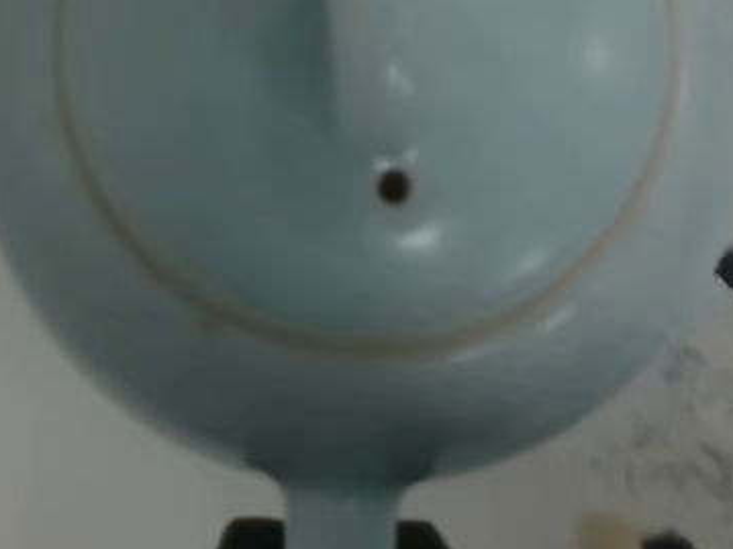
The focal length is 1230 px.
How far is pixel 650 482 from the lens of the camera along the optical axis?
0.886 ft

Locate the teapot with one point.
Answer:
(360,115)

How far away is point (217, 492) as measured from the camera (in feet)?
0.967

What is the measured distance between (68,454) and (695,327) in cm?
15.1

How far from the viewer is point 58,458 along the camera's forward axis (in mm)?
304

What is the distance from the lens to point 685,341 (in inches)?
10.33

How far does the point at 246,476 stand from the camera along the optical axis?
0.293m

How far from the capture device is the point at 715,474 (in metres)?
0.266

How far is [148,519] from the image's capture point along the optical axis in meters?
0.301

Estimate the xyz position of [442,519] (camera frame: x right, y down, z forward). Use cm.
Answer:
(1.7, 5.6, 28.3)

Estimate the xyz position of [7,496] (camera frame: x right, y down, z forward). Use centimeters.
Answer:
(-9.0, 5.6, 30.9)

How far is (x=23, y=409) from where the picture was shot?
0.303 metres
